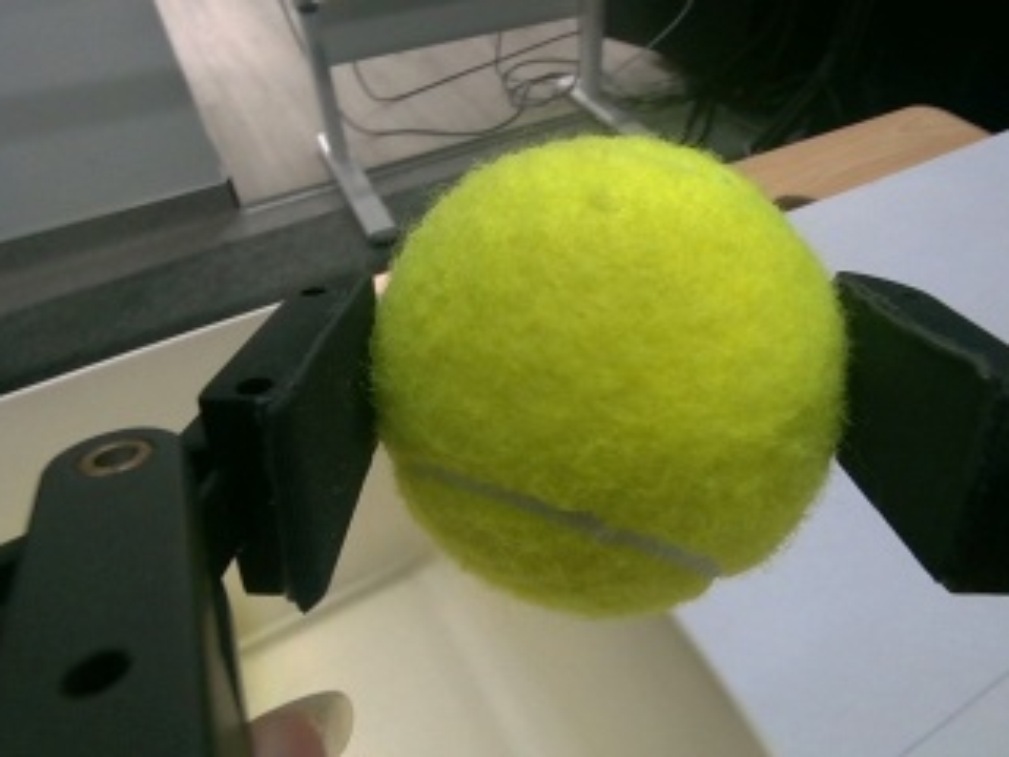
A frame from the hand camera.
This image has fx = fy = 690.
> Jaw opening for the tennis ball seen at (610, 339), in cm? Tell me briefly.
The tennis ball seen at (610, 339) is approximately 6.8 cm in width.
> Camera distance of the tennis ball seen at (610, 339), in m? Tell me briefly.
In camera coordinates, the tennis ball seen at (610, 339) has a depth of 0.085 m.
